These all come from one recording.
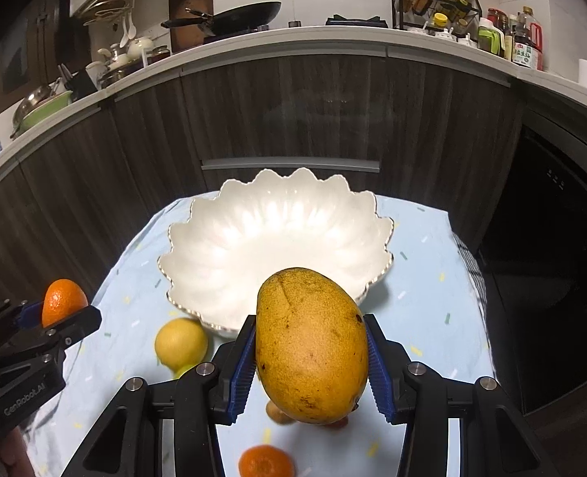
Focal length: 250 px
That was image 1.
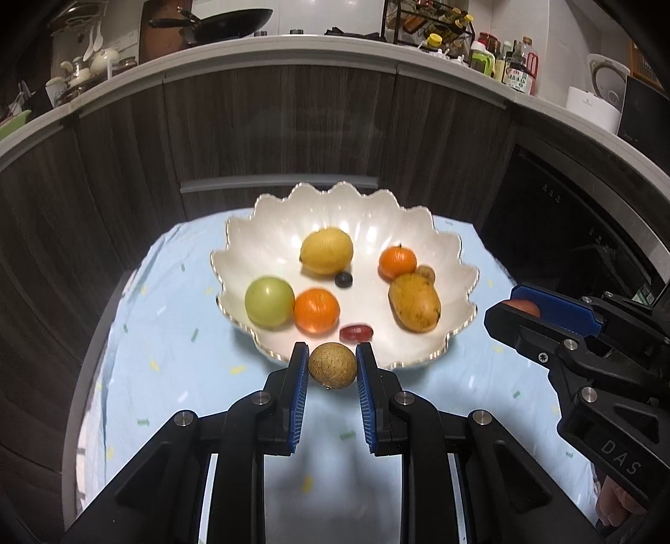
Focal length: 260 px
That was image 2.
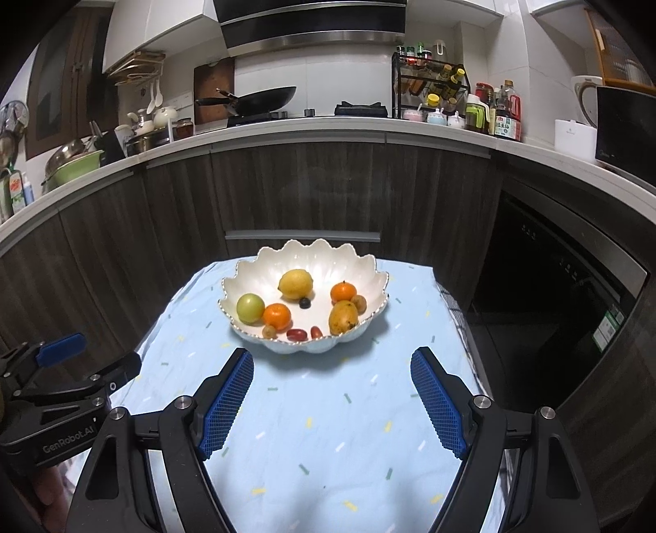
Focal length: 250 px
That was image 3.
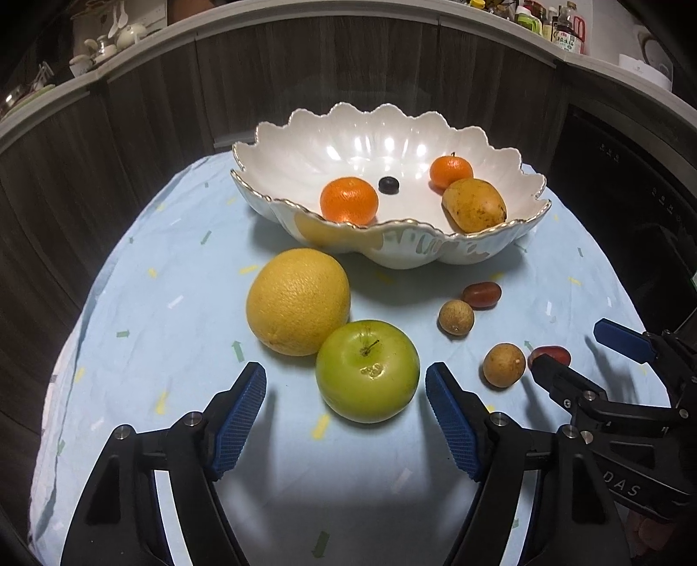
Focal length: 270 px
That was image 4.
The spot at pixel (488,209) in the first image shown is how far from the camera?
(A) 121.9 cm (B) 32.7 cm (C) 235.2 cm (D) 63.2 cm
D

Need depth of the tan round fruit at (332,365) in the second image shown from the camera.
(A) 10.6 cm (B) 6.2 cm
A

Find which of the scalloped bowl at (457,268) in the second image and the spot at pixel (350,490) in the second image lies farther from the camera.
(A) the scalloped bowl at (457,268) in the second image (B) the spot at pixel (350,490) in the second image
A

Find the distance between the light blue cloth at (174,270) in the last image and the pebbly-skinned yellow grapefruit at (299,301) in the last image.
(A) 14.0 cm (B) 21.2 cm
A

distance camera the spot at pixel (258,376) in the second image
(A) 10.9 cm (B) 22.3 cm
B

